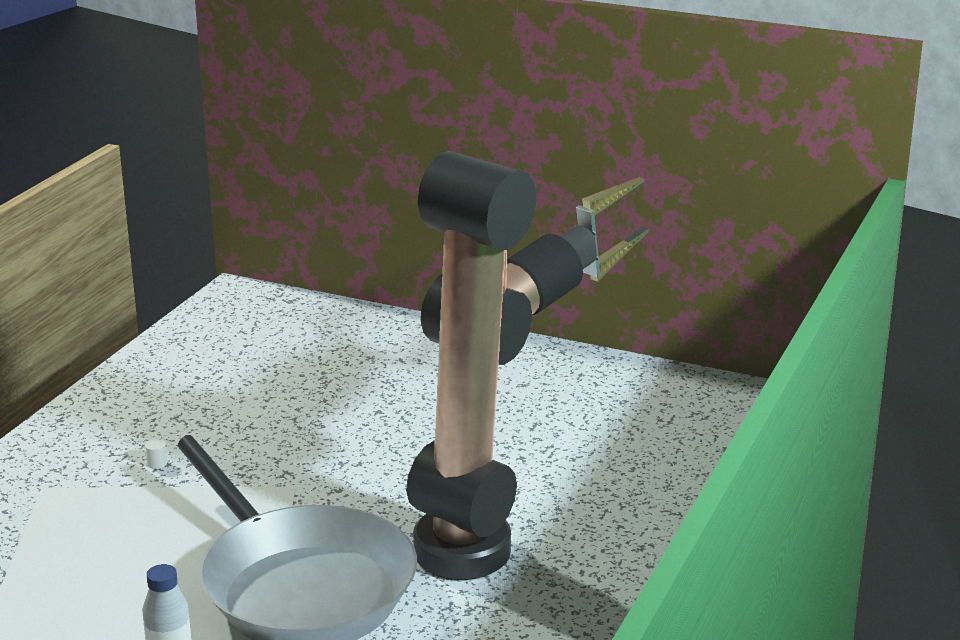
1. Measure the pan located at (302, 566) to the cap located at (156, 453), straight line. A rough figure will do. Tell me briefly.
It's about 30 cm.
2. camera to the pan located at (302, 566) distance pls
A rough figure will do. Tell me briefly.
Maybe 198 cm.
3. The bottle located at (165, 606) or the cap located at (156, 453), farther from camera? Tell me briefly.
I'd go with the cap.
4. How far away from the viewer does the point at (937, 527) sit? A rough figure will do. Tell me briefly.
I'd say 324 cm.
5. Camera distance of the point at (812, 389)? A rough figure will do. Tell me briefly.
Roughly 185 cm from the viewpoint.
